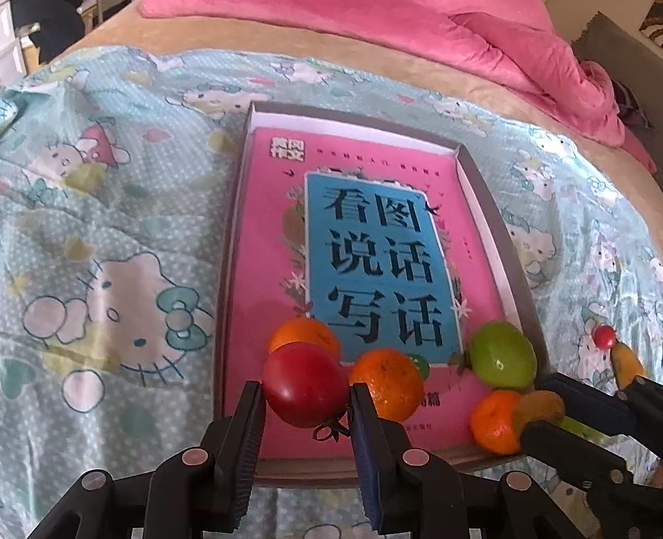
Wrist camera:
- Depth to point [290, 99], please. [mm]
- 360mm
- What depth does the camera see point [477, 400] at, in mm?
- 213mm
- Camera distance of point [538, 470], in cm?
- 19.8cm
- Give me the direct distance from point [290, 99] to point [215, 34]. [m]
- 0.276m
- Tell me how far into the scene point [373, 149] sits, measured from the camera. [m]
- 0.331m
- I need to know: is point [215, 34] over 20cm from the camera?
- Yes
